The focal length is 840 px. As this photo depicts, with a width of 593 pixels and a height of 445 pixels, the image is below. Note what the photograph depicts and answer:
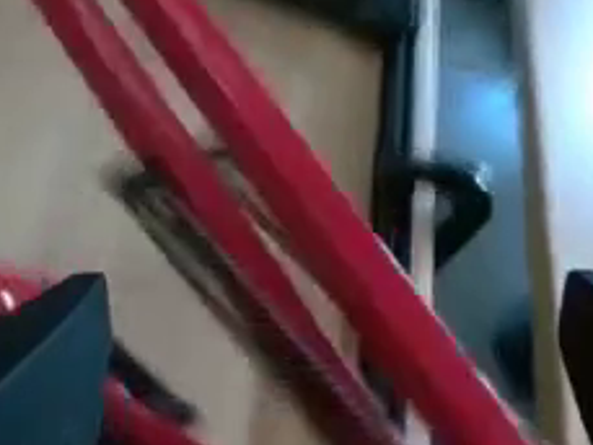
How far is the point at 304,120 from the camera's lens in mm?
545

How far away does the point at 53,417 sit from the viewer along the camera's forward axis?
0.279ft

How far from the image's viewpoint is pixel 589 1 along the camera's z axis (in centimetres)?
88.6

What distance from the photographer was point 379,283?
0.474 feet

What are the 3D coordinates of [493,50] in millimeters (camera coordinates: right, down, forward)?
(178, -157, 758)

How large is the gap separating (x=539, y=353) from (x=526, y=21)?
1.226ft

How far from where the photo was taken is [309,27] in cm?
60.9

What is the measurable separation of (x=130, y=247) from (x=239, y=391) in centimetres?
9.3

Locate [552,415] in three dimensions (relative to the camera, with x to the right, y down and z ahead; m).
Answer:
(0.155, 0.116, 0.523)

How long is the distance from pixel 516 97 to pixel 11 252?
1.575 feet

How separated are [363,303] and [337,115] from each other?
16.95 inches

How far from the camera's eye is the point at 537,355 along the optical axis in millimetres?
551

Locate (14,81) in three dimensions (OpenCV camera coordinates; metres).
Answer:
(-0.161, -0.081, 0.464)

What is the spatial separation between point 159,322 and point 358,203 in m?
0.162

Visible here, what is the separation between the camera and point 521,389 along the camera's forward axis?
532mm

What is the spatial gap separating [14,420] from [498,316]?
0.509m

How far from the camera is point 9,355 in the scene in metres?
0.079

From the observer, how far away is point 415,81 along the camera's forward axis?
59.6 centimetres
